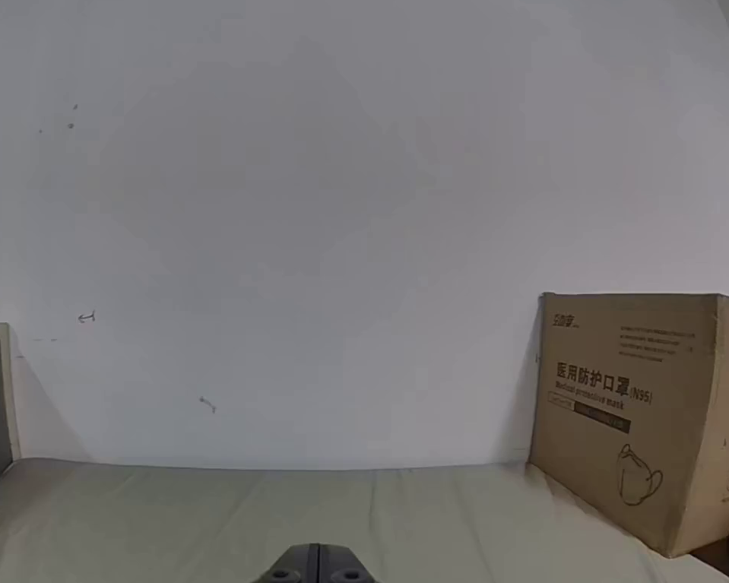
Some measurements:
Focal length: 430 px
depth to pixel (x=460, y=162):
117 cm.
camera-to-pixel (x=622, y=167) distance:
127 cm.
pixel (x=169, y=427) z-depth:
100 cm.
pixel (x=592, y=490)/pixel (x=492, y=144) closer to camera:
Pixel (x=592, y=490).
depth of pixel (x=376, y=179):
112 cm.
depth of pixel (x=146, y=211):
101 cm.
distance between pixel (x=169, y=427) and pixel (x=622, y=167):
160 cm.
